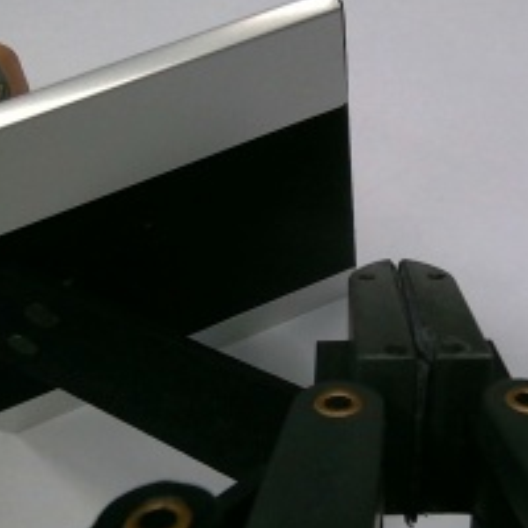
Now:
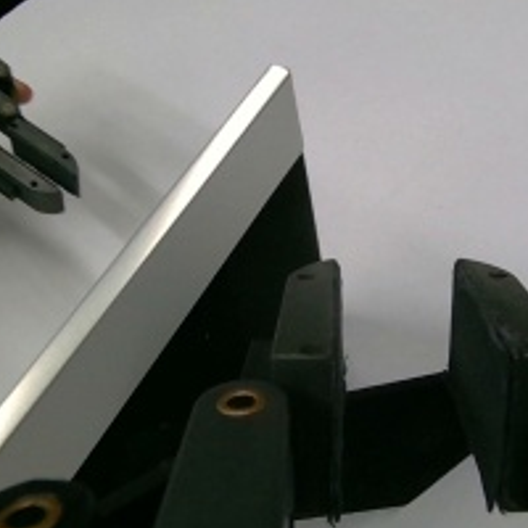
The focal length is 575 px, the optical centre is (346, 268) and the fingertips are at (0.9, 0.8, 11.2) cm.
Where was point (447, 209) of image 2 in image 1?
[445, 204]
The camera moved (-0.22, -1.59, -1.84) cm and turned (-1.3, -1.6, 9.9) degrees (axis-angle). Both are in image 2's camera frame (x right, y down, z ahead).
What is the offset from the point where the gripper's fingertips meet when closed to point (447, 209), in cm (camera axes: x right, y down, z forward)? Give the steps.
In image 1: (445, 204)
Lens distortion: small
Without the rotation = (445, 204) rotated by (1.3, 1.6, -9.9) degrees = (448, 173)
Parallax in y = 173 - 209 = -36 px
Pixels from centre = 173 - 268 = -95 px
Depth = (focal length * move down - pixels from centre * move ahead) / parallax = (575 * (-1.59) - (-95) * (-1.84)) / (-36) = (-914.25 - 174.8) / (-36) = -1089.05 / (-36) = 30.3 cm
Right of the camera = (x - centre x) * depth / focal length = (447 - 346) * 30.3 / 575 = 5.3 cm
Down from the camera = (y - centre y) * depth / focal length = (209 - 268) * 30.3 / 575 = -3.1 cm
Offset = (right, down, depth) - fingertips = (5.3, -3.1, 30.3) - (0.9, 0.8, 11.2) = (4.4, -3.9, 19.1) cm
Would the fingertips close on that exact spot? no
